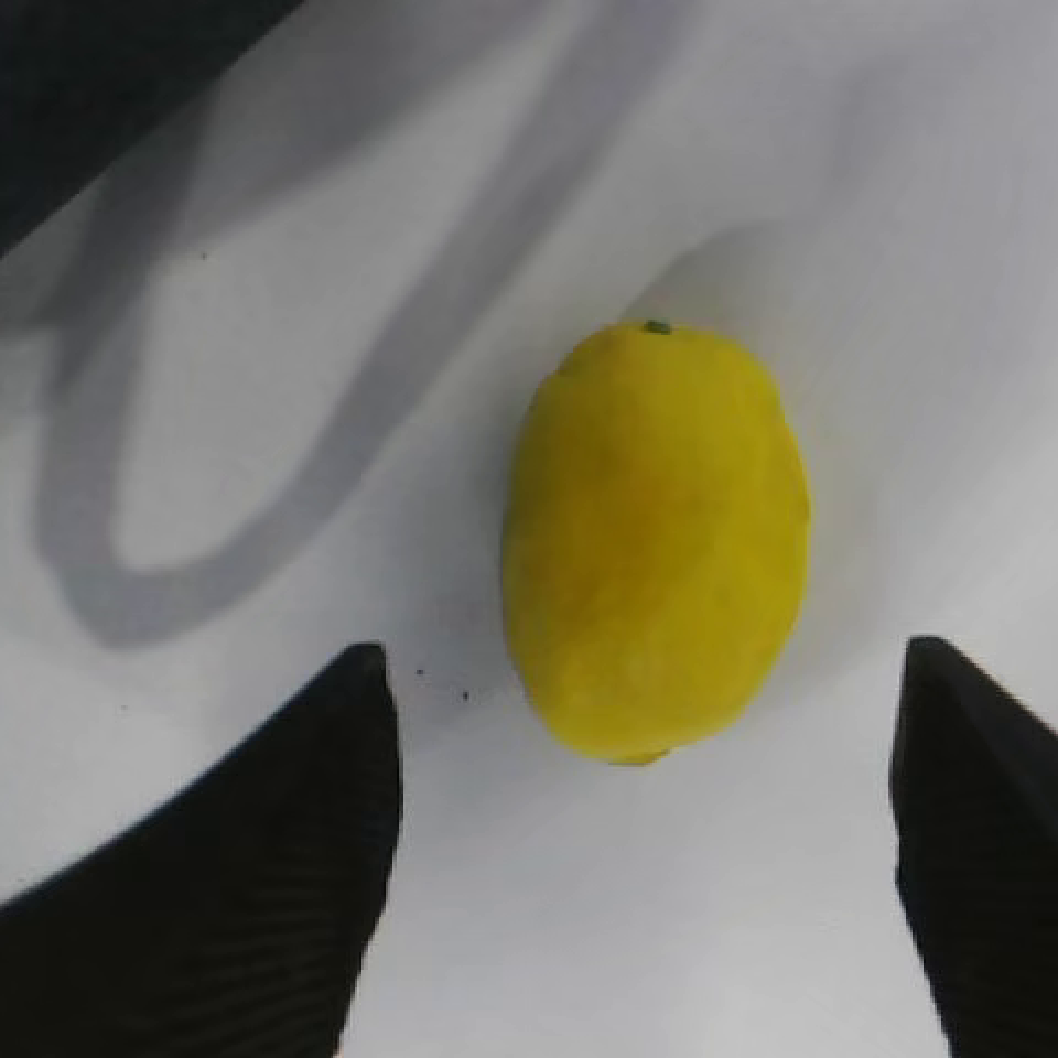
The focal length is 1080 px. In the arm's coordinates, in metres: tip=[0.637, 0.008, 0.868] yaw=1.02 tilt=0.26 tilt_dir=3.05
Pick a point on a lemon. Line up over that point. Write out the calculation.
Lemon: at (655, 541)
Spot straight below the gripper: (665, 603)
Offset right in the picture ≈ -0.001 m
Offset up in the picture ≈ 0.010 m
Picture right, in the arm's axes = (cos(yaw), sin(yaw)) = (cos(1.02), sin(1.02)) = (0.523, 0.852)
Picture up, in the arm's axes = (-sin(yaw), cos(yaw)) = (-0.852, 0.523)
Move = offset right × picture right + offset up × picture up = -0.001 × (0.523, 0.852) + 0.010 × (-0.852, 0.523) = (-0.009, 0.004) m
New position = tip + move = (0.637, 0.008) + (-0.009, 0.004) = (0.628, 0.012) m
Distance to move = √((-0.009)² + 0.004²) = 0.010 m
Lined up before moving (within 0.02 m)? 0.010 < 0.02, so yes
